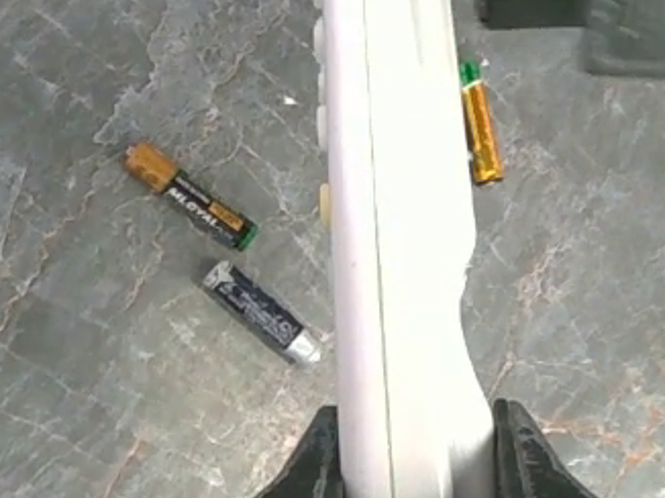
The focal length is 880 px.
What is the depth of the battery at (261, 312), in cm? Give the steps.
Real size ≈ 4.3 cm
Endpoints: (212, 268), (317, 362)
Size in pixels = √((317 - 212)² + (362 - 268)²) = 141 px
Depth = focal length · real size / size in pixels = 880 · 4.3 / 141 = 26.8 cm
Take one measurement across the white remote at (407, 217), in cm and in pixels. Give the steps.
Real size ≈ 2.0 cm
Endpoints: (331, 222), (471, 213)
Size in pixels = √((471 - 331)² + (222 - 213)²) = 140 px
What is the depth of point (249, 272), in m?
0.271
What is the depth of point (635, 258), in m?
0.348
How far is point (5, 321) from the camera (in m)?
0.236
